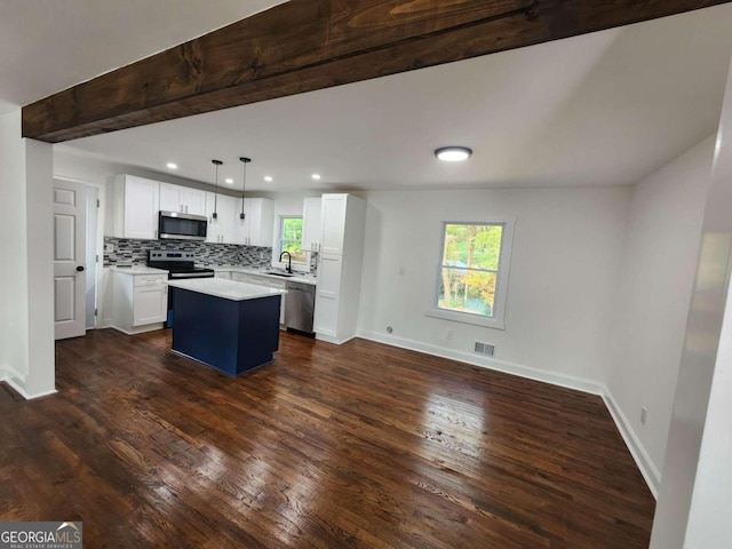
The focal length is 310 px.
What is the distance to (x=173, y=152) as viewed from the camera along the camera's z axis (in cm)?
344

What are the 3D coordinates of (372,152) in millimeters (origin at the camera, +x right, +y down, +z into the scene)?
(58, -1126, 2861)

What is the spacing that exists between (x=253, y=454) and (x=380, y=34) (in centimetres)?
242

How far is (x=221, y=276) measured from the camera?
5387 millimetres

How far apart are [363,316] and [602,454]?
3.28m

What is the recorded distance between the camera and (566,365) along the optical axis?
367cm

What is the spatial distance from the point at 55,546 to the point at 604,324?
4.66m

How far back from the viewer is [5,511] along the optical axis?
5.10ft

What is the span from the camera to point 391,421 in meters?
2.66

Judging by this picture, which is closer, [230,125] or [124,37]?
[124,37]

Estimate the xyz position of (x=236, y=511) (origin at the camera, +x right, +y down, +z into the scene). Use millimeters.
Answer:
(-695, 1270, 1657)

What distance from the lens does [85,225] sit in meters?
4.06

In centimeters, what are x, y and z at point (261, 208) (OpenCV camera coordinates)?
(-188, -118, 557)

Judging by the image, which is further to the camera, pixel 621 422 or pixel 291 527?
pixel 621 422

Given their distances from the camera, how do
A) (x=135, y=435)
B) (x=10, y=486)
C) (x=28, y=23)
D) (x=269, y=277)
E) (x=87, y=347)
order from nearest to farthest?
1. (x=28, y=23)
2. (x=10, y=486)
3. (x=135, y=435)
4. (x=87, y=347)
5. (x=269, y=277)

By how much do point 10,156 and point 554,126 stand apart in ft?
13.5

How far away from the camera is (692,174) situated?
2.13 metres

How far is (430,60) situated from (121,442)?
9.39 ft

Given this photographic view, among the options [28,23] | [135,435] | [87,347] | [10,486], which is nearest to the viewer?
[28,23]

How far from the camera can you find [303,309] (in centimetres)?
485

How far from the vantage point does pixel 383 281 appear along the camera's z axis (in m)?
4.80

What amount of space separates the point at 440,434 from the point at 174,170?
15.7 ft

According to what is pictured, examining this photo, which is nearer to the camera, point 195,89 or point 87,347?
point 195,89
